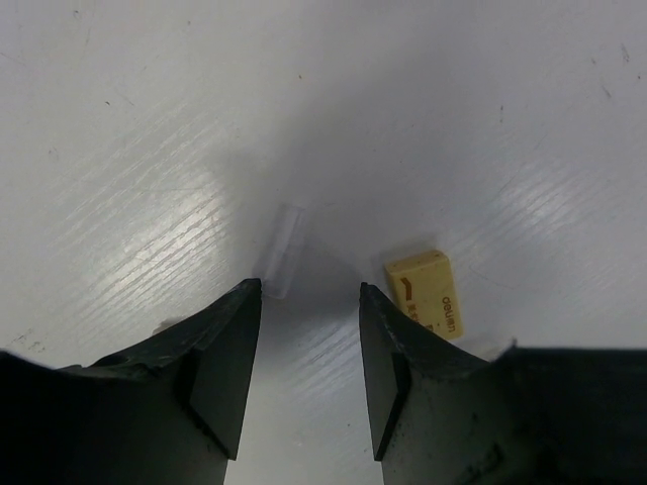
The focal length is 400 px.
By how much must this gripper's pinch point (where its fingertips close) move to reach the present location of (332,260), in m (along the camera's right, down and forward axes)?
(0.009, -0.011, 0.001)

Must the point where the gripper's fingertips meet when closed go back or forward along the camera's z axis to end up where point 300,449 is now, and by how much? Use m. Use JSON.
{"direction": "forward", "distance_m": 0.024}

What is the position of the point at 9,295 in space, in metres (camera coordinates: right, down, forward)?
(-0.118, 0.019, 0.147)

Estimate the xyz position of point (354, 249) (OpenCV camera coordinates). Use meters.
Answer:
(0.012, 0.001, 0.150)

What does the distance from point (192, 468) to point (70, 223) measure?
10.4 centimetres

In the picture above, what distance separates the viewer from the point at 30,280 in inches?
5.76

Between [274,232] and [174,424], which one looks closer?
[174,424]

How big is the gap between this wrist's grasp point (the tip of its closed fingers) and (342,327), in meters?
0.023

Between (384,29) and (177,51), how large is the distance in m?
0.069

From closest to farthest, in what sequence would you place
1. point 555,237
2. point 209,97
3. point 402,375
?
1. point 402,375
2. point 209,97
3. point 555,237

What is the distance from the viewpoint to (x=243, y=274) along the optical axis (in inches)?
5.92

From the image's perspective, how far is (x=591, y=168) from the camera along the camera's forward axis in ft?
0.482

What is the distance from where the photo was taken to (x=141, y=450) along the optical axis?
60 millimetres

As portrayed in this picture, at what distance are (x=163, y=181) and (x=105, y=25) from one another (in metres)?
0.051

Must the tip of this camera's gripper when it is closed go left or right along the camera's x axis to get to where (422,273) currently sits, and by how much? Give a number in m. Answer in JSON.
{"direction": "right", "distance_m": 0.041}

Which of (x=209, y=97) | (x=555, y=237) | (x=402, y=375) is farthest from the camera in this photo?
(x=555, y=237)

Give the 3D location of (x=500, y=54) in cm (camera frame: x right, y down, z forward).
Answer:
(6.1, -6.6, 13.5)

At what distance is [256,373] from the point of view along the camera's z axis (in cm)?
16.2

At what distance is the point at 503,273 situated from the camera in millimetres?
156

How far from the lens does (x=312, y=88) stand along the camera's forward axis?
0.134m

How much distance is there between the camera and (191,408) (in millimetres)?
75

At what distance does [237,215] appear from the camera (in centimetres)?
14.4

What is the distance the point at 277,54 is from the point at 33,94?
8.2 centimetres

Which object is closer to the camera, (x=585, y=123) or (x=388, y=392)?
(x=388, y=392)

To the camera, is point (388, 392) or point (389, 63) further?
point (389, 63)

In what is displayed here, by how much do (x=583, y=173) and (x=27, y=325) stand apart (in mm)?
219

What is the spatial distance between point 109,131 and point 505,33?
13.9cm
